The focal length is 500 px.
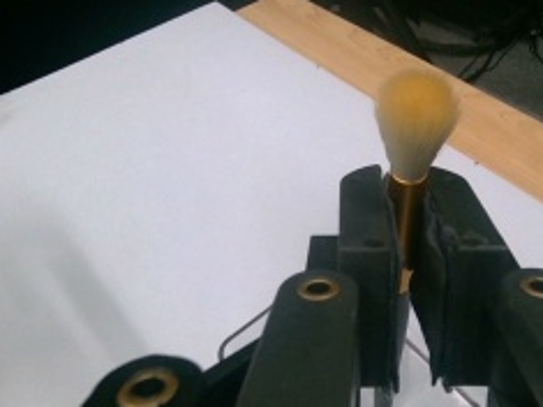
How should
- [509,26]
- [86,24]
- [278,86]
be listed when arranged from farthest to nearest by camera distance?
[509,26], [86,24], [278,86]

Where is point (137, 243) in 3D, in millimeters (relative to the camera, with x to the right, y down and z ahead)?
(-96, 29, 394)

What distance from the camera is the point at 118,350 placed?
34.1cm

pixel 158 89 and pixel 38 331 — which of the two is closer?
pixel 38 331

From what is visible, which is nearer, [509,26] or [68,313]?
[68,313]

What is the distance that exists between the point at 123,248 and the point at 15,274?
76mm

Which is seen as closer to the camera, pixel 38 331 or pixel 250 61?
pixel 38 331

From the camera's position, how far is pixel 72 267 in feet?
1.283

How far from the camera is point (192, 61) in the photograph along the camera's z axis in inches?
21.40

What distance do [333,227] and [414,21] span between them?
1.350m

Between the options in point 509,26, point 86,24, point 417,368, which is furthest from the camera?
point 509,26

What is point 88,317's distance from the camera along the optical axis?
0.360m

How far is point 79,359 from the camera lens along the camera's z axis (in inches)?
13.44

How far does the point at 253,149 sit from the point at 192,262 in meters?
0.117

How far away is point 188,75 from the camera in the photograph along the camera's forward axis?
52.8 cm

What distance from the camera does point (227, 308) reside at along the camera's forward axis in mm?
345

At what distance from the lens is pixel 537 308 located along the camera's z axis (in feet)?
0.200

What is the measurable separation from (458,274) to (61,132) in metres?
0.483

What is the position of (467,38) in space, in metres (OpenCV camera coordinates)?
(0.659, -0.557, 1.585)

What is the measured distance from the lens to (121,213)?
1.370 feet

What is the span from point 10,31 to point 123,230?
0.717 metres

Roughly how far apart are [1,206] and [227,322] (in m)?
0.229

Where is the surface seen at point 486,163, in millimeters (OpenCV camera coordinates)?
(184, -34, 407)
